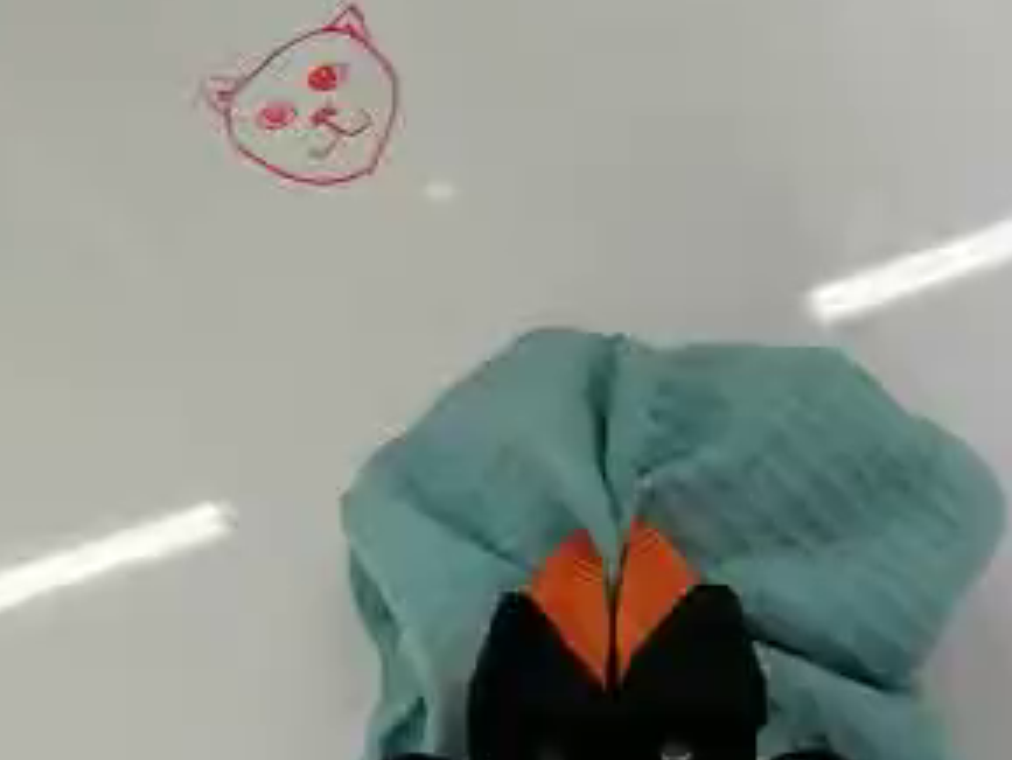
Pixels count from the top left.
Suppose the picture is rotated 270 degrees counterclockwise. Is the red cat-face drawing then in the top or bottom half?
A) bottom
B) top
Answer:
B)
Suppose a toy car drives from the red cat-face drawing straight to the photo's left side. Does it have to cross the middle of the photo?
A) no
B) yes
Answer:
A)
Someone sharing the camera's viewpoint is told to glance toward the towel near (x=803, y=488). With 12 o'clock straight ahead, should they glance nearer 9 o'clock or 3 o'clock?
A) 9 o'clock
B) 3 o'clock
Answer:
B)
